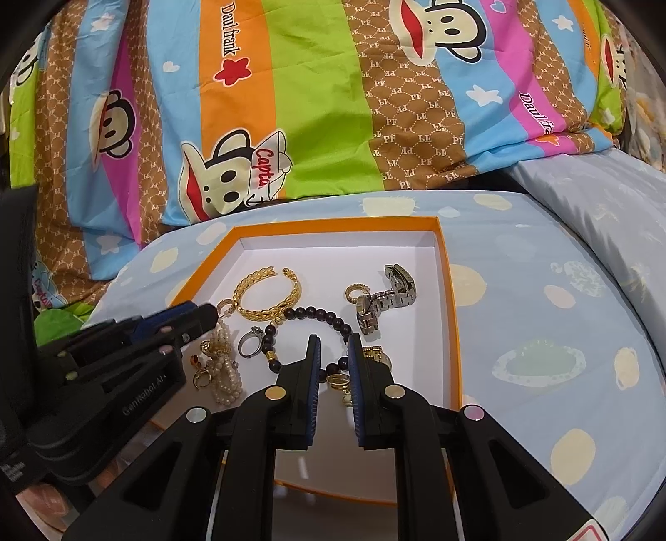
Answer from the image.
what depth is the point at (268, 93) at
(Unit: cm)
Depth: 33.2 cm.
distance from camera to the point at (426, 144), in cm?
The point at (426, 144) sits about 31.5 cm away.
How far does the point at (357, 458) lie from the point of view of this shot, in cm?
Maybe 11.0 cm.
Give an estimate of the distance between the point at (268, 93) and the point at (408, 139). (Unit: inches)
Around 9.4 in.
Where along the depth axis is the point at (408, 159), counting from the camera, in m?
0.339 m or so.
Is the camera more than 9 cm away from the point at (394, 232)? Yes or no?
yes
